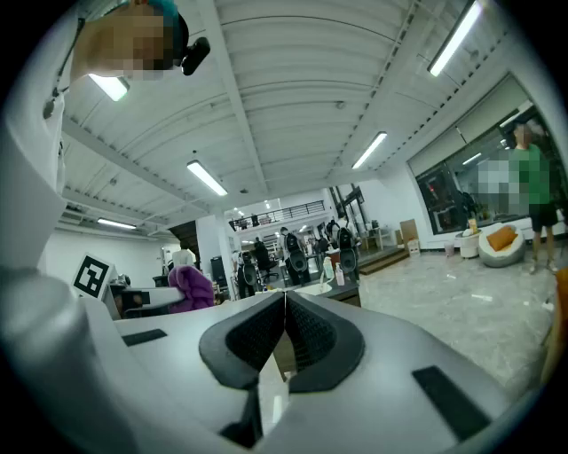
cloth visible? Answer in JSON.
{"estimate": true}
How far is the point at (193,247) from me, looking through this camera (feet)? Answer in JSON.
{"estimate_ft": 14.5}
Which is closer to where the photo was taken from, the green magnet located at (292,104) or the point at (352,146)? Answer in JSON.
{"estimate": null}
